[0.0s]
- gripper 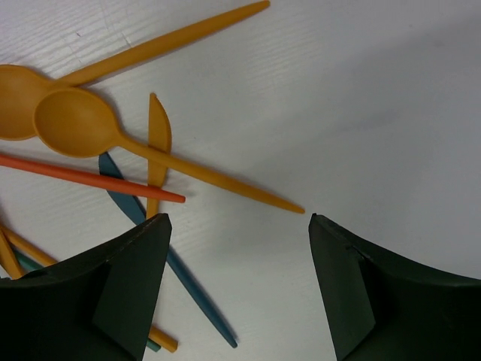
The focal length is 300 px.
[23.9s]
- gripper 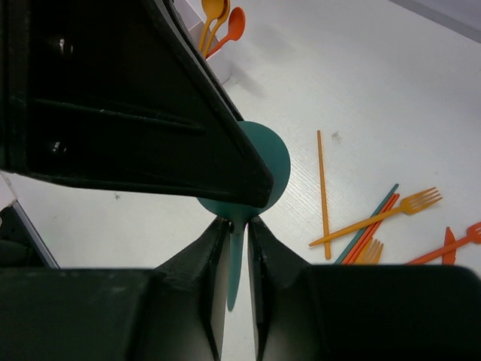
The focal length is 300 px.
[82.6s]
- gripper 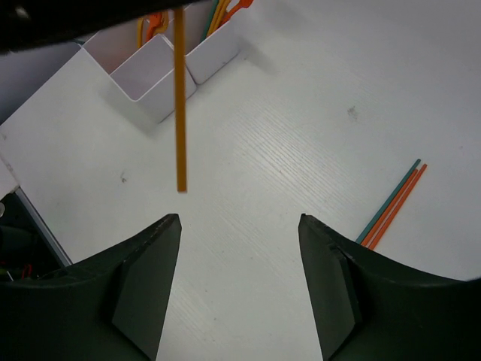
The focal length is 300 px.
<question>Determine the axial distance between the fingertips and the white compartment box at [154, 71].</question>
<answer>13.3 in.</answer>
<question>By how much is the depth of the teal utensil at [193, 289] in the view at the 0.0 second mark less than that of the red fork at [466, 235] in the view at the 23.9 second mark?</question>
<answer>5.5 in.</answer>
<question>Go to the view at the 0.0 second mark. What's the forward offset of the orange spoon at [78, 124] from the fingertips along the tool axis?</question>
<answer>2.2 in.</answer>
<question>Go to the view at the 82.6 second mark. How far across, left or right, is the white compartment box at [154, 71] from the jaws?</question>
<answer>5.1 in to the left.</answer>
